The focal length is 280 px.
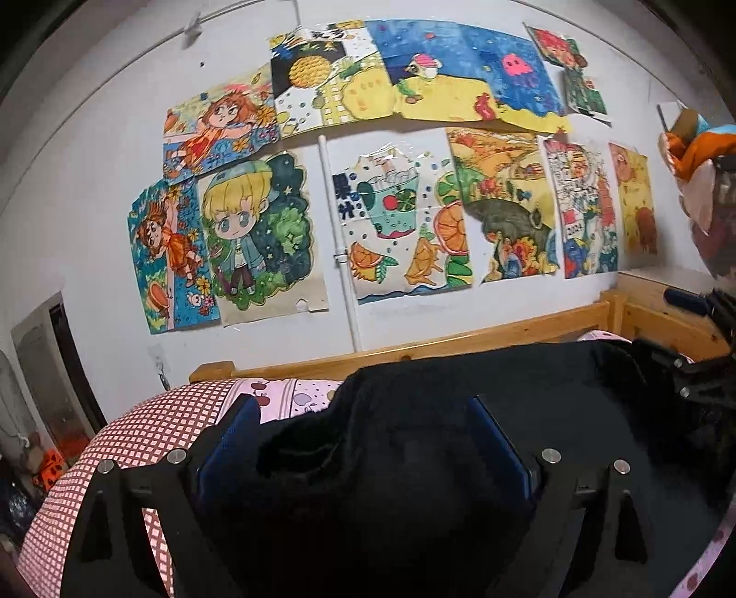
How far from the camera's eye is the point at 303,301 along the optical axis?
1.947 ft

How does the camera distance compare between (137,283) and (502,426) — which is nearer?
(502,426)

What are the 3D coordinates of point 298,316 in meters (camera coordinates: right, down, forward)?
(-0.140, -0.005, 0.602)

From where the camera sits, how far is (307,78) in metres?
0.445

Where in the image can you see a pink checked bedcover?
[115, 441]

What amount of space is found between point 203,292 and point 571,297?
0.924m

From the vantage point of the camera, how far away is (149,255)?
0.554 metres

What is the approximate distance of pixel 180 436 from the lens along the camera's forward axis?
201 millimetres

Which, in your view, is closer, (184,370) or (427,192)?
(427,192)

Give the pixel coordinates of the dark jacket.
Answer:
(429,429)

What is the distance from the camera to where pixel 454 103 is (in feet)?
1.565

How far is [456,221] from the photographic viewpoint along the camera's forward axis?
55.9 centimetres

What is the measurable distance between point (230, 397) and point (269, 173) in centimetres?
46.9

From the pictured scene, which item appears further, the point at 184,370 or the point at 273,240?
the point at 184,370

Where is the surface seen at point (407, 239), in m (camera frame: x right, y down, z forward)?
(0.090, -0.164, 0.567)

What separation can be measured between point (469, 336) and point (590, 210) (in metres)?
0.522

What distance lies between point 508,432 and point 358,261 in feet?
1.706

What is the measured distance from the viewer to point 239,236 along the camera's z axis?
0.552 meters

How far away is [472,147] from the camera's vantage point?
0.513 metres
